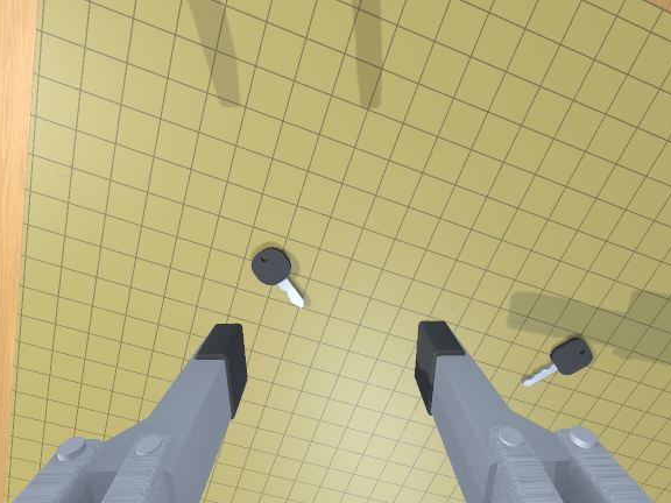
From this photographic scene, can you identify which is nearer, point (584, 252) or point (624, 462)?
point (584, 252)

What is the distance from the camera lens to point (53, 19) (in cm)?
17.6

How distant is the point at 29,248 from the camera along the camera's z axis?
21.0cm

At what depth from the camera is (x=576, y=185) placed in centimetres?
20.2

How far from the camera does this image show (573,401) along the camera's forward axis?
9.75 inches

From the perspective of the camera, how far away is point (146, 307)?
0.222m

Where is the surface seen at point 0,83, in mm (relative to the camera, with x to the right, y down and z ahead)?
(-718, -360, 765)

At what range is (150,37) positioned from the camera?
0.178 meters

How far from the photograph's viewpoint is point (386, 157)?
196mm

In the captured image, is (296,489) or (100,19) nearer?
(100,19)

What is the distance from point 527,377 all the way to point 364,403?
11.7 centimetres

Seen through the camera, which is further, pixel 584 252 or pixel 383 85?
pixel 584 252

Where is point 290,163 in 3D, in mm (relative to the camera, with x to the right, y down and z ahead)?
(-25, -49, 197)

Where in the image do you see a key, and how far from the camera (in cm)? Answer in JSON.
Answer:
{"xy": [276, 271], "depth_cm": 21.2}

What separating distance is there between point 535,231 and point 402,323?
99mm

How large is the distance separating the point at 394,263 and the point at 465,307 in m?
0.057

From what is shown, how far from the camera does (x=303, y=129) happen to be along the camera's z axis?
0.192 meters
